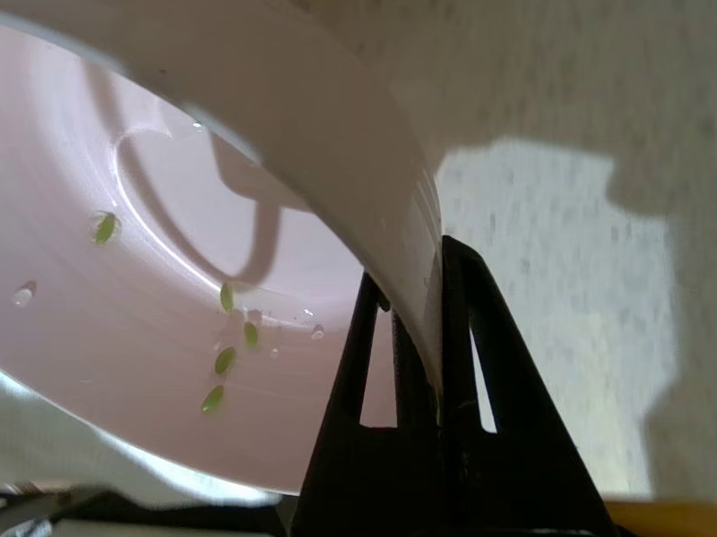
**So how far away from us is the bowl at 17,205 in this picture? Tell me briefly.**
About 15.1 centimeters from the camera.

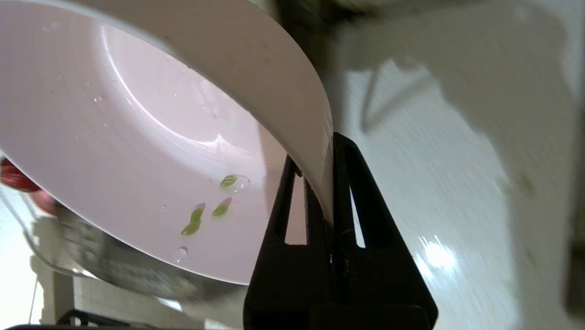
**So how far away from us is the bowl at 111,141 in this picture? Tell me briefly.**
About 16.6 centimeters from the camera.

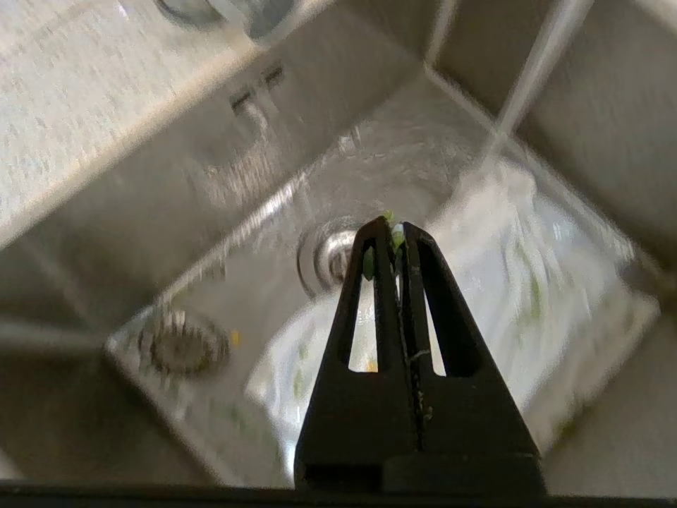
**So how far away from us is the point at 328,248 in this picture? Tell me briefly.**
About 48.2 centimeters from the camera.

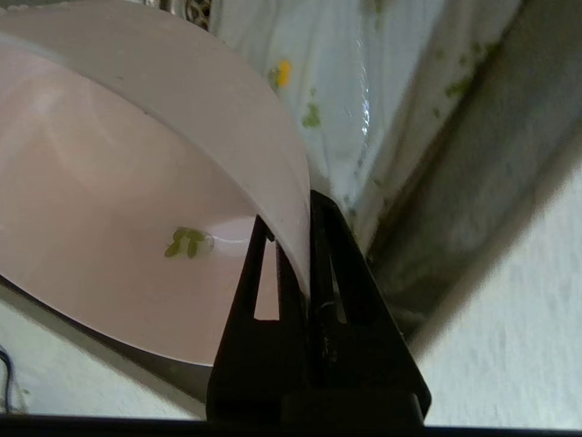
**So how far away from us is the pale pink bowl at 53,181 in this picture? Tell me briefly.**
About 16.0 centimeters from the camera.

